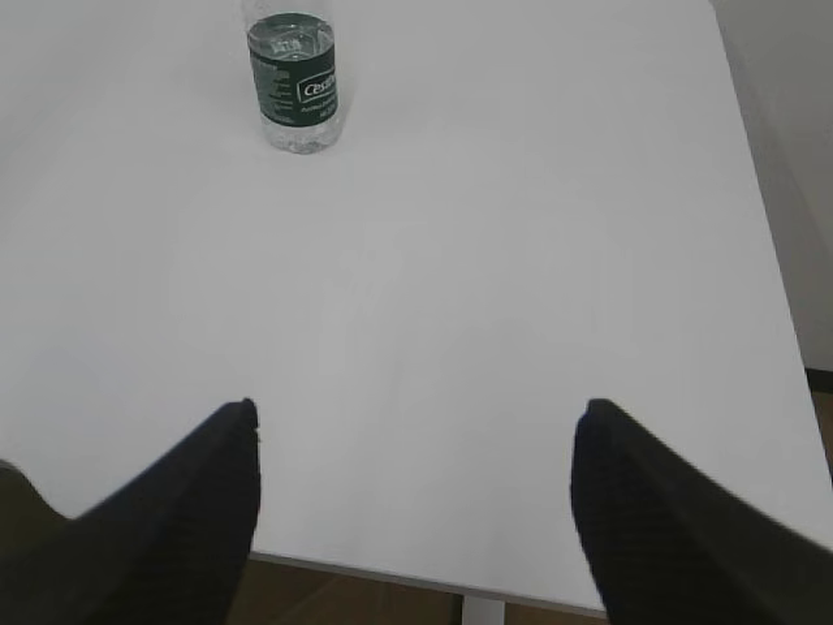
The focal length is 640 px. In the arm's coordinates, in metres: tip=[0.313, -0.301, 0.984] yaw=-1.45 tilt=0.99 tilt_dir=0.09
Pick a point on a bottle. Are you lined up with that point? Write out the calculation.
Bottle: pixel (294, 81)
Where the gripper would land if lowered straight down: (385, 589)
Offset right in the image ≈ -0.066 m
Offset up in the image ≈ 0.311 m
Image right, in the arm's axes = (cos(yaw), sin(yaw)) = (cos(-1.45), sin(-1.45)) = (0.121, -0.993)
Image up, in the arm's axes = (-sin(yaw), cos(yaw)) = (0.993, 0.121)
Move = offset right × image right + offset up × image up = -0.066 × (0.121, -0.993) + 0.311 × (0.993, 0.121) = (0.301, 0.103) m
Goal = tip + move = (0.313, -0.301) + (0.301, 0.103) = (0.614, -0.198) m
Distance to move = √(0.301² + 0.103²) = 0.318 m
Lined up (within 0.02 m)? 0.318 ≥ 0.02, so no
